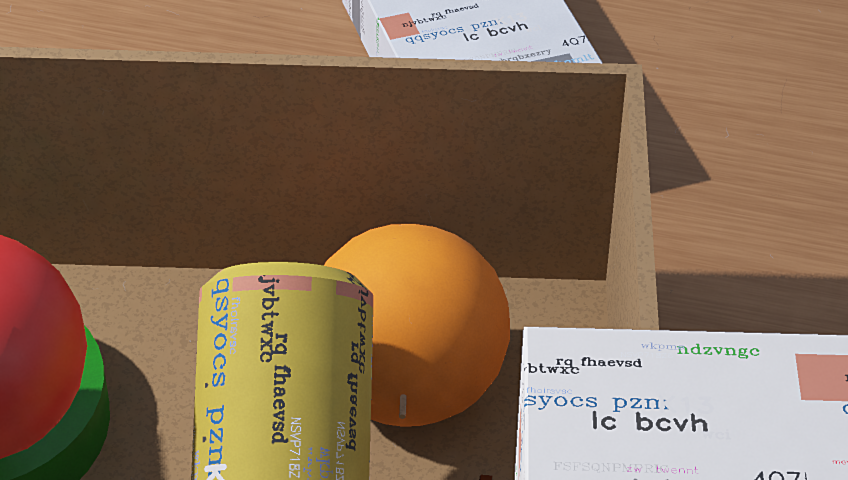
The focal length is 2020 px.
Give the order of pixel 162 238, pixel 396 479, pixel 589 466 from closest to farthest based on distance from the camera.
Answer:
pixel 589 466
pixel 396 479
pixel 162 238

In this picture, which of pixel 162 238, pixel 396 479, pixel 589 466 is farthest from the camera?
pixel 162 238

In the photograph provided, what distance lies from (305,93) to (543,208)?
4.54 inches

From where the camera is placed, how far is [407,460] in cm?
80.8

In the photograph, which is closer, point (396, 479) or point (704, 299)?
point (396, 479)

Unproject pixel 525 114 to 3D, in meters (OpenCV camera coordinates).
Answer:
(0.041, -0.051, 0.815)

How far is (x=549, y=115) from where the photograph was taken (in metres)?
0.814

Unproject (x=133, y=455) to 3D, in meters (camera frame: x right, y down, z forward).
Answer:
(-0.117, 0.086, 0.809)

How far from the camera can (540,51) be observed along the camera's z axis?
0.942 meters

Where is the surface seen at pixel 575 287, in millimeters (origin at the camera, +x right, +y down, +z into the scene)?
(66, 21, 877)

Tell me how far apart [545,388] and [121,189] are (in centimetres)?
44.1

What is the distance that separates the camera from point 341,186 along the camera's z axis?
33.31 inches

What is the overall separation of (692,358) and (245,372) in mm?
270

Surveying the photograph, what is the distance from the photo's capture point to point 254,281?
69.7 cm

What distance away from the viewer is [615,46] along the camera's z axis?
1.000 metres

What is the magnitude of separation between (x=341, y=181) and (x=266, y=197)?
34 mm

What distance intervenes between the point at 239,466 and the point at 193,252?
211 millimetres

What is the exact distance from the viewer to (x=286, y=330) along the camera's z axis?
691mm

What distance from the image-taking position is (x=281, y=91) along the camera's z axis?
0.811 m

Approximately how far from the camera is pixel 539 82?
2.633 ft

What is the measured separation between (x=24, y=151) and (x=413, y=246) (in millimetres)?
177

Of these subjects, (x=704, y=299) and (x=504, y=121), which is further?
(x=704, y=299)
